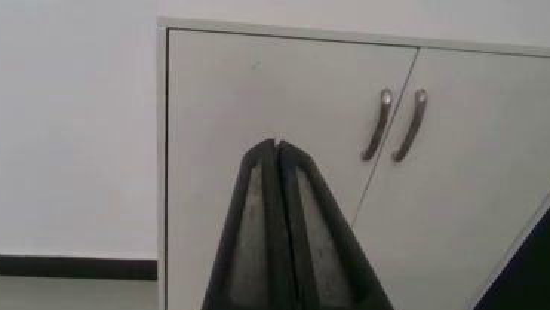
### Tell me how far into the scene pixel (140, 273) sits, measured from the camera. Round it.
110 centimeters.

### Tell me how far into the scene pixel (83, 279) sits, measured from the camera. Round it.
109 centimeters.

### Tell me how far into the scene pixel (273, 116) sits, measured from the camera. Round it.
53 centimeters.

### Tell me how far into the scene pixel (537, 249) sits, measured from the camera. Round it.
91 centimeters.

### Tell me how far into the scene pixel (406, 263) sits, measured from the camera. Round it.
74 centimeters.

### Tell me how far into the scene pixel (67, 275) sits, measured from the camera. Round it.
108 centimeters.

